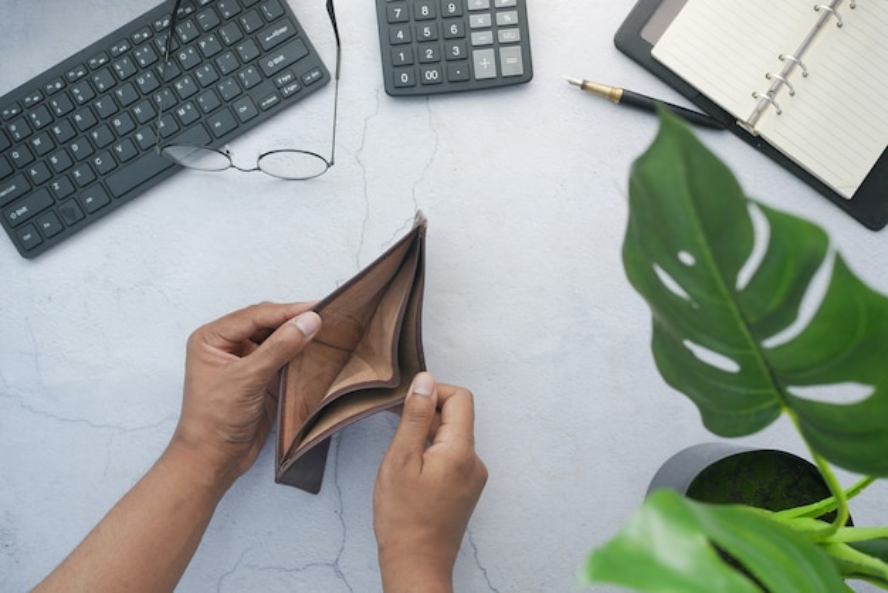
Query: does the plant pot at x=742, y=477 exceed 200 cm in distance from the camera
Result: No.
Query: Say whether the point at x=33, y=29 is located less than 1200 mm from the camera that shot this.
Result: Yes.
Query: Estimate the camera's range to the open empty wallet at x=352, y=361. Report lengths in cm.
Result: Roughly 90.2 cm from the viewpoint.
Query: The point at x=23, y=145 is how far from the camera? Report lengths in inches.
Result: Estimated at 36.4 in.
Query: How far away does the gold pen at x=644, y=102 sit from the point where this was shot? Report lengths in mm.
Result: About 915 mm.
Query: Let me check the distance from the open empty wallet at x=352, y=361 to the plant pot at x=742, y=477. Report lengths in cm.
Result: 28.2 cm or so.
